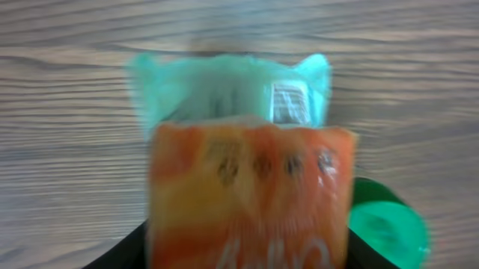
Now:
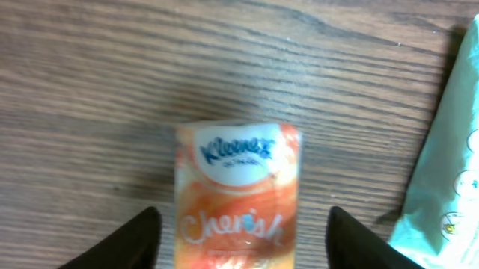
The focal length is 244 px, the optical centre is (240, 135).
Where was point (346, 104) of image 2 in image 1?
[82, 115]
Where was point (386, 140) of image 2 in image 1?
[119, 133]
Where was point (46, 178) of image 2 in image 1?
out of view
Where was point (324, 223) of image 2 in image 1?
[98, 191]
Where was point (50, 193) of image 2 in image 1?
out of view
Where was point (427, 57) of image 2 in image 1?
[128, 70]
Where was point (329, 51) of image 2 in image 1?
[55, 81]
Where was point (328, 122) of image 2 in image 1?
[74, 129]
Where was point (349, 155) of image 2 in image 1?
[97, 147]
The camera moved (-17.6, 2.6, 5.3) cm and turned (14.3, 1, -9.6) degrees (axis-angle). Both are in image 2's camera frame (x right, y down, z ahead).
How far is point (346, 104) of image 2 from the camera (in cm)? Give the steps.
In image 1: (82, 115)
Lens distortion: small
With the camera's turn undone = (82, 115) rotated by (-14.3, -1, 9.6) degrees = (77, 149)
Shift in x = 77 − 346 = -269 px
Pixels from centre = 77 − 240 = -163 px
Depth = (focal length × move right − pixels from centre × move ahead) / shift = (244 × (-17.6) − (-163) × 5.3) / (-269) = (-4294.4 − (-863.9)) / (-269) = -3430.5 / (-269) = 12.8 cm
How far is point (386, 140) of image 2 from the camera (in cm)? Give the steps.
In image 1: (119, 133)
Lens distortion: small
With the camera's turn undone = (119, 133) rotated by (-14.3, -1, 9.6) degrees = (108, 174)
Shift in x = 108 − 386 = -278 px
Pixels from centre = 108 − 240 = -132 px
Depth = (focal length × move right − pixels from centre × move ahead) / shift = (244 × (-17.6) − (-132) × 5.3) / (-278) = (-4294.4 − (-699.6)) / (-278) = -3594.8 / (-278) = 12.9 cm
